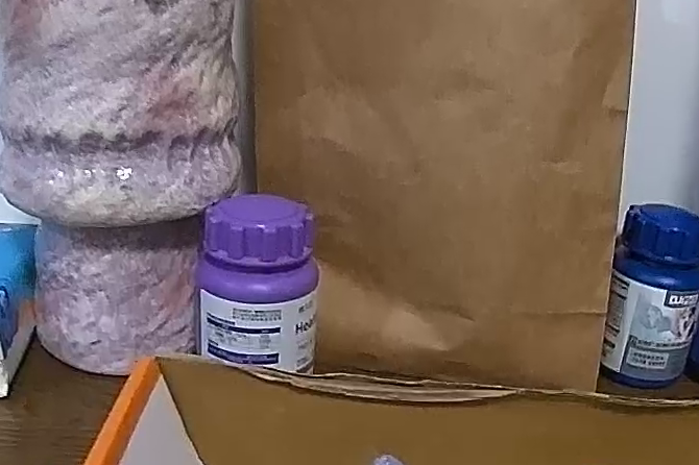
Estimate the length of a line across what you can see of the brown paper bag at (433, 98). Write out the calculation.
True span ≈ 20.1 cm
Opposite edges: (254, 86), (626, 112)
Span in the image = √((626 - 254)² + (112 - 86)²) = 373 px
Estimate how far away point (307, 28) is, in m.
0.391
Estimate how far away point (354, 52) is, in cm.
38.6
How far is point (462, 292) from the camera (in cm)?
40.9
